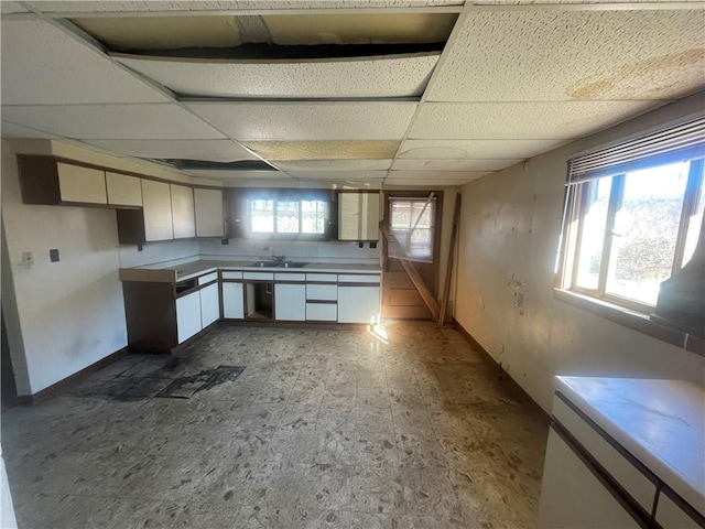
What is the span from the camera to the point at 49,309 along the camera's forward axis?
2549mm

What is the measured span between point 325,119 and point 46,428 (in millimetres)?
3062

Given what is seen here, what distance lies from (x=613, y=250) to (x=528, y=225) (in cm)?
84

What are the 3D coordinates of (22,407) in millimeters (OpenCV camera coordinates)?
(-2784, 1204, 2391)

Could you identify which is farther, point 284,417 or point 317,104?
point 284,417

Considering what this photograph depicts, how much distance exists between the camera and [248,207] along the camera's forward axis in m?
4.50

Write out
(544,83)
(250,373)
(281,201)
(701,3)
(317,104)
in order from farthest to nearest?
(281,201), (250,373), (317,104), (544,83), (701,3)

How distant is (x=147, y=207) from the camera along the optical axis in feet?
10.9

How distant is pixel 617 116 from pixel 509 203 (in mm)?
1394

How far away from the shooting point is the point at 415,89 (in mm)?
1344

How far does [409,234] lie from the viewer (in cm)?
463

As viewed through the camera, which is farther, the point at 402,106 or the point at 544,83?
the point at 402,106

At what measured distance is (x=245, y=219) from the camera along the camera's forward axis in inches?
178

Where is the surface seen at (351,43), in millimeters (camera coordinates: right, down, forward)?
(-2, -848, 1088)

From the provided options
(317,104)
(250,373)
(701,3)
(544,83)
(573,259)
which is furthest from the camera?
(250,373)

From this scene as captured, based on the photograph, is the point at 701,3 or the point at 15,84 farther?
the point at 15,84

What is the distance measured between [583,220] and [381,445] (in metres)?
2.17

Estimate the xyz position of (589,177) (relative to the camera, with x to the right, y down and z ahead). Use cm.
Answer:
(156, -57, 186)

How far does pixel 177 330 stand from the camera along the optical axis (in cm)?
339

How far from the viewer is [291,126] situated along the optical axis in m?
1.79

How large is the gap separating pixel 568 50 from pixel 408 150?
4.62 feet

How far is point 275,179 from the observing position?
421 cm

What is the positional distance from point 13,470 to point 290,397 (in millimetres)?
1772
